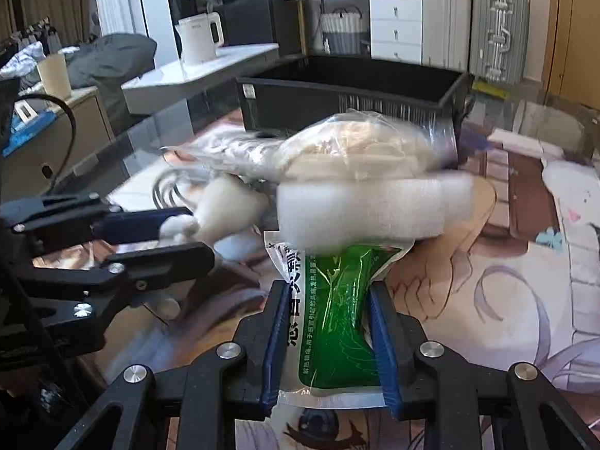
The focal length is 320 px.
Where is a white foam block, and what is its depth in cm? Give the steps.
Pixel: (323, 216)
Opposite edges: (374, 180), (377, 240)
Size in pixels = sqrt((377 - 374)^2 + (240 - 180)^2) = 60 px
Actual size: about 2.3 cm
Distance from the camera = focal length * actual size / size in pixels = 320 * 2.3 / 60 = 12.3 cm
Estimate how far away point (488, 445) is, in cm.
9.4
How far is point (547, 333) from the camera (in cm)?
13.2
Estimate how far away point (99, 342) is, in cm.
8.9
